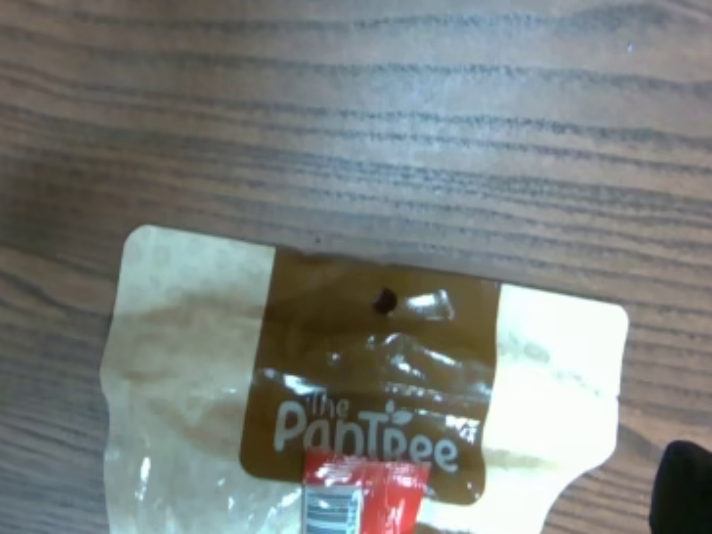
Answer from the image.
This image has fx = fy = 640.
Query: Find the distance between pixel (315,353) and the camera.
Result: Roughly 18.3 centimetres.
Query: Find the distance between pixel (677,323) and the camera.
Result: Roughly 21.2 centimetres.
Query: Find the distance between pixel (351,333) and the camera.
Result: Roughly 18.6 centimetres.
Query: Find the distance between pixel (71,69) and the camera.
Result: Roughly 17.1 centimetres.
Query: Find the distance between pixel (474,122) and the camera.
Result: Roughly 18.9 centimetres.
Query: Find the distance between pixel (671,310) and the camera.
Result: Roughly 21.1 centimetres.
